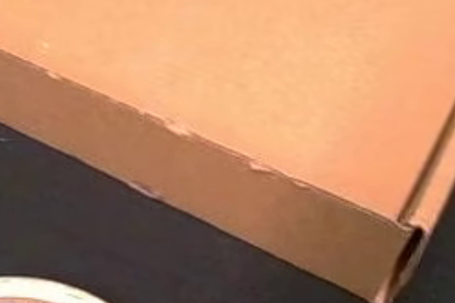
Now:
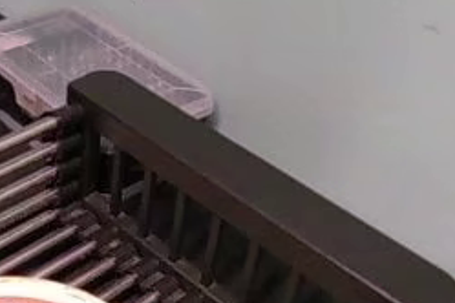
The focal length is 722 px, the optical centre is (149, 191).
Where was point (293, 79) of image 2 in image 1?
out of view
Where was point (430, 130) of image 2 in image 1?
out of view
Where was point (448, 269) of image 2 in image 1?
out of view
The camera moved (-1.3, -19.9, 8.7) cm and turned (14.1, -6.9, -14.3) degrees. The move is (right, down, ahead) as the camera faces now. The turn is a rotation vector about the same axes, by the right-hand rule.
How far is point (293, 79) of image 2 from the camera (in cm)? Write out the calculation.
Match in image 1: out of view, so can't triangulate
Estimated depth ~ 40.6 cm
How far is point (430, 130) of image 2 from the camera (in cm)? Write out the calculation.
Match in image 1: out of view, so can't triangulate
Estimated depth ~ 35.0 cm
